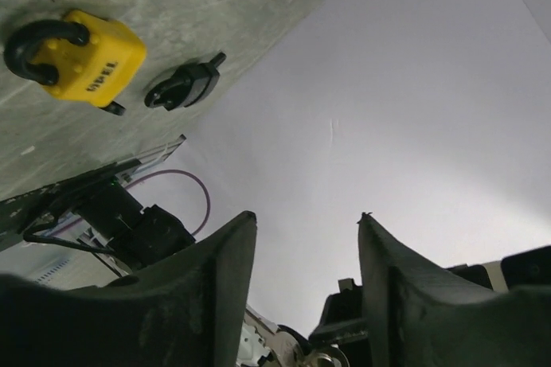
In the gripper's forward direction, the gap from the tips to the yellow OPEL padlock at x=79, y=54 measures 2.9 in.
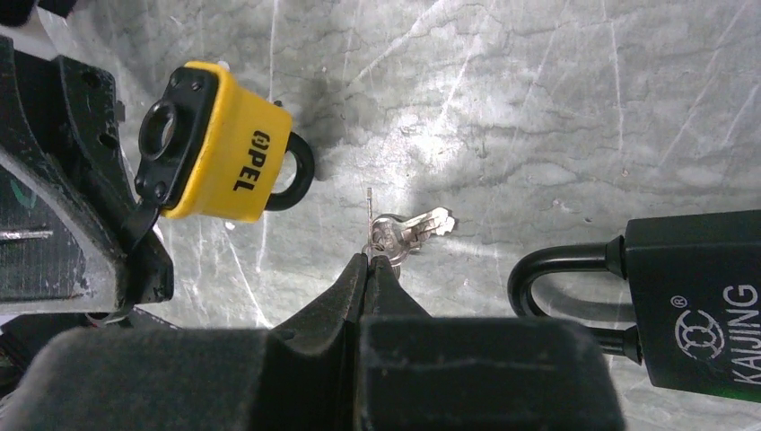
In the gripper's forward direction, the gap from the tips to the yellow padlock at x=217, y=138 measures 0.5 in.
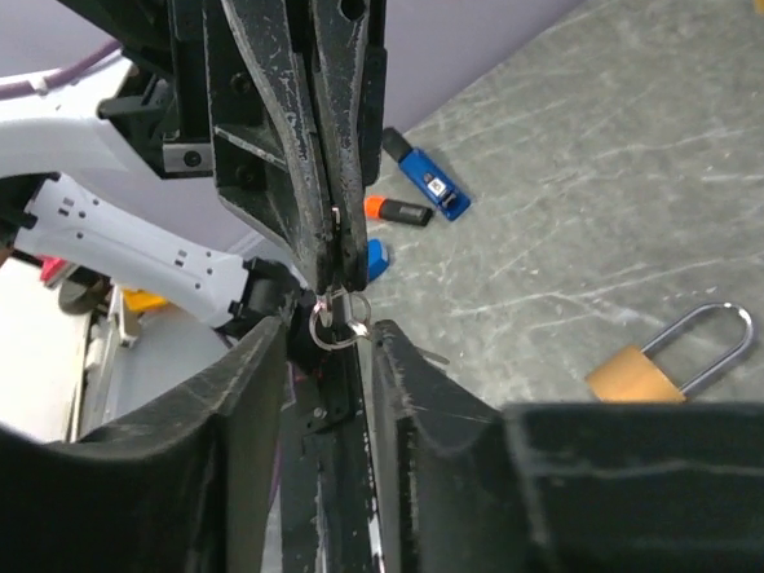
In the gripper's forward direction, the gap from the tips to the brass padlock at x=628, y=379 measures 4.4 in.
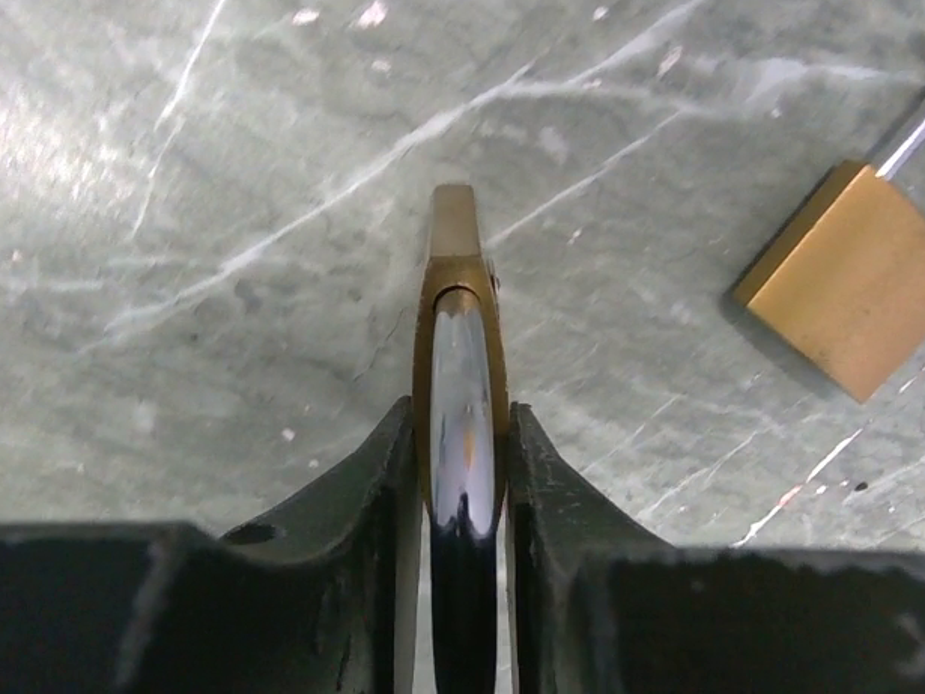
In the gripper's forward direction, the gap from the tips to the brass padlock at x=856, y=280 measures 1.5 in.
